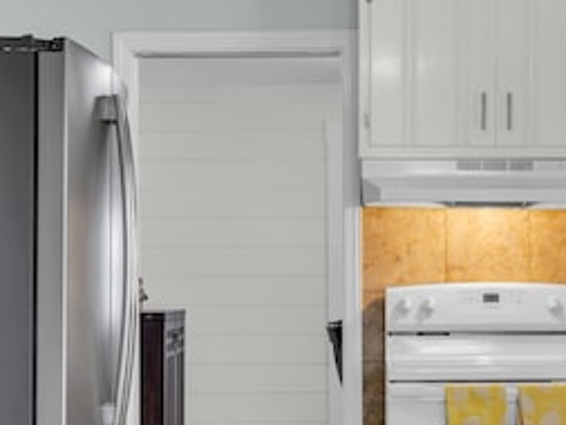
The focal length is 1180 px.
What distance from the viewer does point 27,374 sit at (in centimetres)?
294

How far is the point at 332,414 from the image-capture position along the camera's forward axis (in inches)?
281

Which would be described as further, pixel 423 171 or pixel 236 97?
pixel 236 97

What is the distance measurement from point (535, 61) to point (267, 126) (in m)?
3.34

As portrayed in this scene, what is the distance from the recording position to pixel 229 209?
7.29 m

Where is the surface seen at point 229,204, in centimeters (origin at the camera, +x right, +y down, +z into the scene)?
(-32, -4, 729)

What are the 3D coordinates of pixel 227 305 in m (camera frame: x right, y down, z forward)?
(-0.34, 0.57, 7.24)

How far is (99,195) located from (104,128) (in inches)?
7.4

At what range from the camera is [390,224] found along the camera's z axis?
175 inches

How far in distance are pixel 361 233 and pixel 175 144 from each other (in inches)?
121

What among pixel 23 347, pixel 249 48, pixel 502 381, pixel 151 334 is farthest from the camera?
pixel 151 334

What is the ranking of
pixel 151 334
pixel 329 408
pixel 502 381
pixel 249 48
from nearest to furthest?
1. pixel 502 381
2. pixel 249 48
3. pixel 151 334
4. pixel 329 408

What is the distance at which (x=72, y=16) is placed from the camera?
15.3 ft

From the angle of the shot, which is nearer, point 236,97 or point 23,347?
point 23,347

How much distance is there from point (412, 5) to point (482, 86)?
0.37 meters

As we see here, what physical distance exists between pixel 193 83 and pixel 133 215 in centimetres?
390

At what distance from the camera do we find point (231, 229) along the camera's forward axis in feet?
23.9

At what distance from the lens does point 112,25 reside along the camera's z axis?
4.64 m

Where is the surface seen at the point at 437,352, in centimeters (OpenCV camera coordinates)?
(55, 50, 417)

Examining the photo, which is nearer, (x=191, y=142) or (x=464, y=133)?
(x=464, y=133)

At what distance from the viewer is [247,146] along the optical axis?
7.30 metres

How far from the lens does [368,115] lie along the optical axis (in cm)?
414

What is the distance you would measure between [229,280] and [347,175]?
9.60 ft
